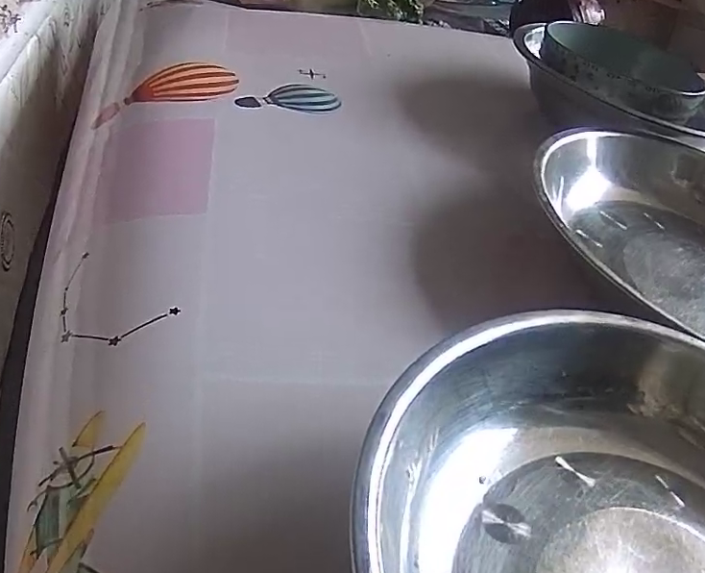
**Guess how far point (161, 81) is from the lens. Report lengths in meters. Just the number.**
0.431

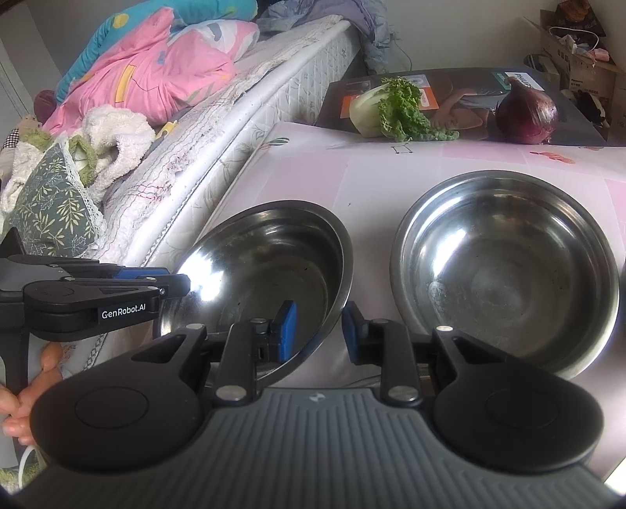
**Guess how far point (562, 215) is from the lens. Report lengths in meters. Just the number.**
0.167

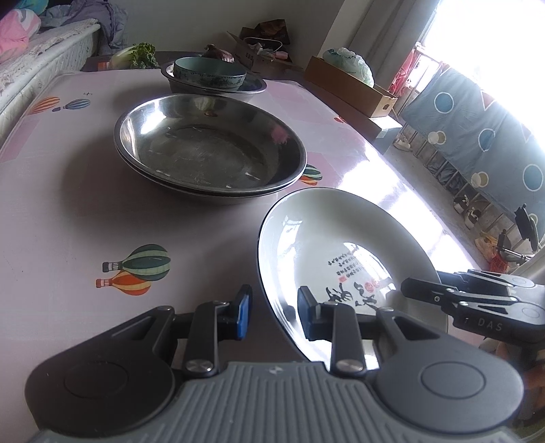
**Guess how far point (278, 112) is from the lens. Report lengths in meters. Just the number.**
0.407

